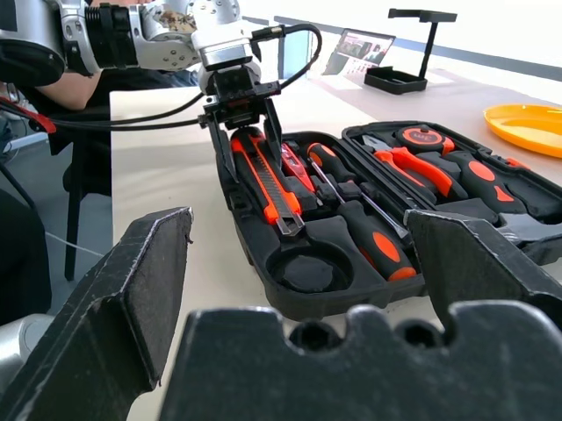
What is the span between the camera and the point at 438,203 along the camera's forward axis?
31.8 cm

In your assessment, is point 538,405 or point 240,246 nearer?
point 538,405

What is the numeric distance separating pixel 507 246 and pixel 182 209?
77 millimetres

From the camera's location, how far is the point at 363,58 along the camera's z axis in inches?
42.76

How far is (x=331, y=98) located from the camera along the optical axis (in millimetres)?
643

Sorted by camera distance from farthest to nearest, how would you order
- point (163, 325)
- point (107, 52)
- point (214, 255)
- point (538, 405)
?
point (107, 52)
point (214, 255)
point (163, 325)
point (538, 405)

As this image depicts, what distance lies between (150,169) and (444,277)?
0.361m

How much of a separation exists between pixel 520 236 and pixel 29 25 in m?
0.437

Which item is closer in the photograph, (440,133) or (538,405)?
(538,405)

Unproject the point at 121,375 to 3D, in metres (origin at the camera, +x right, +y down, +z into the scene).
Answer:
(-0.028, 0.030, 0.062)

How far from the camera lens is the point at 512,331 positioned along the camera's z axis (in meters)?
0.048

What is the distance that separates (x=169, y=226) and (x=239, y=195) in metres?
0.211

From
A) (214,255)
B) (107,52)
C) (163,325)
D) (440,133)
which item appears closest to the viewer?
(163,325)

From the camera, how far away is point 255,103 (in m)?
0.334

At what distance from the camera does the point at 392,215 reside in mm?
295

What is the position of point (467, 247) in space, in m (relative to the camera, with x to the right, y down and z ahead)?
(0.039, 0.009, 0.072)

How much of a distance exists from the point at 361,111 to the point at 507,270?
1.841 feet

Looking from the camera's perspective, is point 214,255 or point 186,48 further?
point 186,48

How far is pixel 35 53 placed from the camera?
0.300m

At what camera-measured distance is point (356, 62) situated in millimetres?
1119

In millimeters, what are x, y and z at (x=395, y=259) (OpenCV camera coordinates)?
(80, 36, 240)

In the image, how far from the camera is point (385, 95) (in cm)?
67.6

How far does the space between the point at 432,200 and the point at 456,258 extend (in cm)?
24.8
